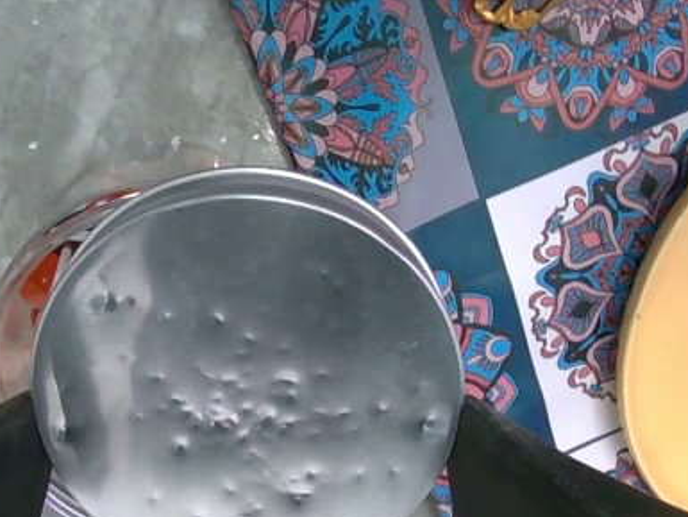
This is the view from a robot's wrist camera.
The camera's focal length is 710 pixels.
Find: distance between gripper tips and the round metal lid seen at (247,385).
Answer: 1.7 centimeters
